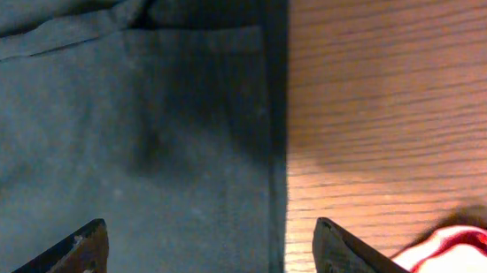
<question>How far should the hand move laterally to line up with the black fabric @ (102, 111)?</question>
<answer>left: 4.6 cm</answer>
<question>How far should the end effector advance along its axis to be level with the black fabric @ (102, 111)?</question>
<answer>4.5 cm</answer>
<question>Please tell me how far I should go up or down in the gripper's own frame to center on the black fabric @ (102, 111).</question>
<answer>up: 3.0 cm</answer>
